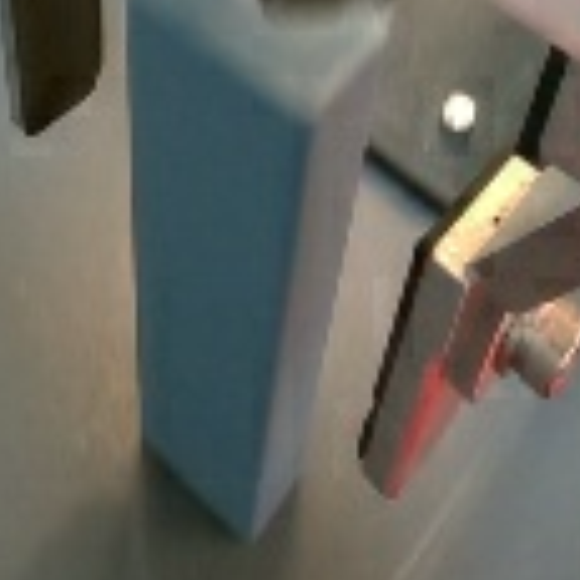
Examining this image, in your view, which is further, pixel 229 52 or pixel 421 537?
pixel 421 537

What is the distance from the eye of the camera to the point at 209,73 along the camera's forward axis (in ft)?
0.417

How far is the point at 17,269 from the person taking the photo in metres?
0.226

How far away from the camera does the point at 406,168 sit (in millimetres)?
257

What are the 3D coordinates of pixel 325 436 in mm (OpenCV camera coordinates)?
(9, 29, 211)

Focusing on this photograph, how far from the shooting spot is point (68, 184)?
246mm

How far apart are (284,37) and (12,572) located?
115 mm

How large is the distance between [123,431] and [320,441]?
52mm

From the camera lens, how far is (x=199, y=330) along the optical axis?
16.2 centimetres

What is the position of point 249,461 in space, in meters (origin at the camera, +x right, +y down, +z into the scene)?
(-0.009, 0.028, 0.173)

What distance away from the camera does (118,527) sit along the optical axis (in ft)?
0.621

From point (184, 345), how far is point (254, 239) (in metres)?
0.038

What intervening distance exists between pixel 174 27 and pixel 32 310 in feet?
0.369

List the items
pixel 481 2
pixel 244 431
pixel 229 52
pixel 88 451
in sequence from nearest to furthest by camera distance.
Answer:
pixel 229 52
pixel 244 431
pixel 88 451
pixel 481 2

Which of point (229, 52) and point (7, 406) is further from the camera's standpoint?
point (7, 406)

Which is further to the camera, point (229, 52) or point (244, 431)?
point (244, 431)

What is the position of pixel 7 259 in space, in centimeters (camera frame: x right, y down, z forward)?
(-8.4, -0.7, 22.7)

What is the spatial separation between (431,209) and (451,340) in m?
0.140

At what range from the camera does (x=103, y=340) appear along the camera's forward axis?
8.54 inches

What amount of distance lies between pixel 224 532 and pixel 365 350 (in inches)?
2.33

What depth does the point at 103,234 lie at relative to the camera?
9.32 inches

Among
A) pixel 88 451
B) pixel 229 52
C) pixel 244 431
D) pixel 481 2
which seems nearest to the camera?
pixel 229 52

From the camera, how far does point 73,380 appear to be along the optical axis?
0.209m
